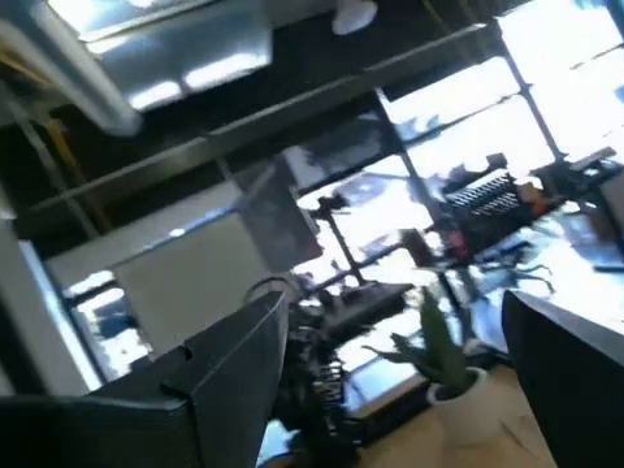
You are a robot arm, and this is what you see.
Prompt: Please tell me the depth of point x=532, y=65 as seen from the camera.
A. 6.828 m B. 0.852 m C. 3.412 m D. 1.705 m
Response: C. 3.412 m

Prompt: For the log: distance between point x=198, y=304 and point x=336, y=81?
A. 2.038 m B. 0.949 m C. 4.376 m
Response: A. 2.038 m

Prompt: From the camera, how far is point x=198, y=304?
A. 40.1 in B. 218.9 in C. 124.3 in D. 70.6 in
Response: C. 124.3 in

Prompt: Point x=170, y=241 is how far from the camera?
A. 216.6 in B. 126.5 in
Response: B. 126.5 in

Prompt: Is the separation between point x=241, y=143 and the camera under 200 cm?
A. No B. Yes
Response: A. No

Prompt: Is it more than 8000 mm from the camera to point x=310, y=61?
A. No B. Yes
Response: A. No

